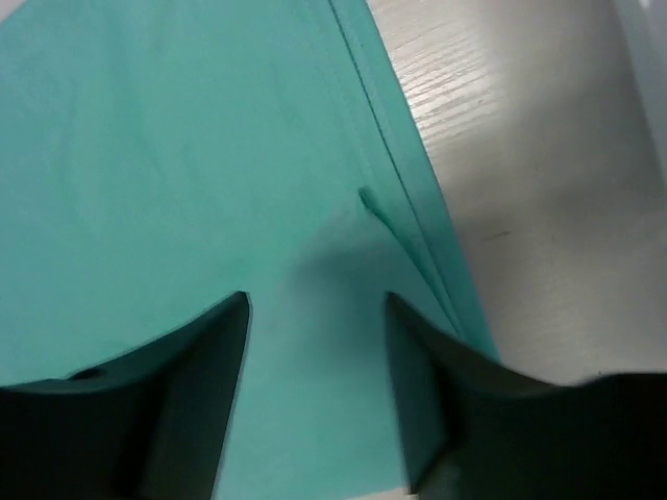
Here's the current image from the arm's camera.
Input: How far from the spot at (169, 110) is the spot at (537, 52) (cm)? Roughly is fine. Tell me briefly.
Output: Roughly 17 cm in a straight line.
Input: how far away is the spot at (615, 158) from the spot at (265, 200)
I need it in cm. Roughly is fine. Tell me briefly.
Output: 15 cm
Input: How far away from the viewer does the spot at (169, 110) sit (cm)? Roughly is fine. Answer in a sentence.
Output: I'd say 20 cm.
